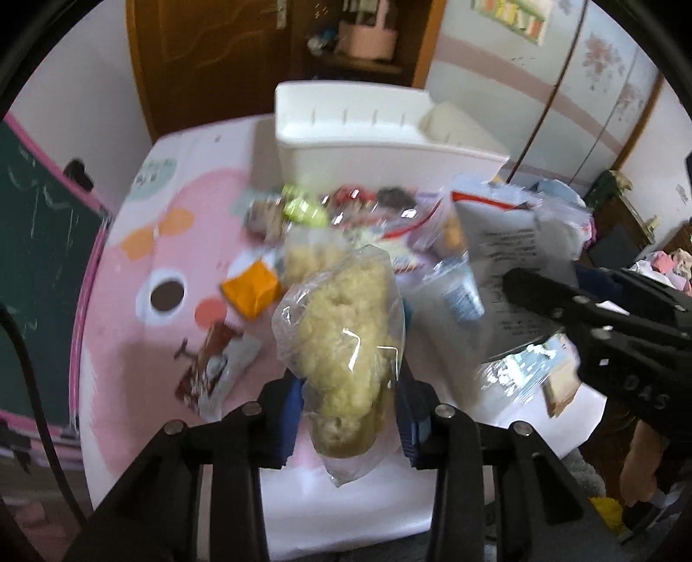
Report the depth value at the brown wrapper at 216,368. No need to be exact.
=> 19 centimeters
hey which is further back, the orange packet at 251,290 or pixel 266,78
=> pixel 266,78
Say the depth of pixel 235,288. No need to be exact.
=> 22 centimeters
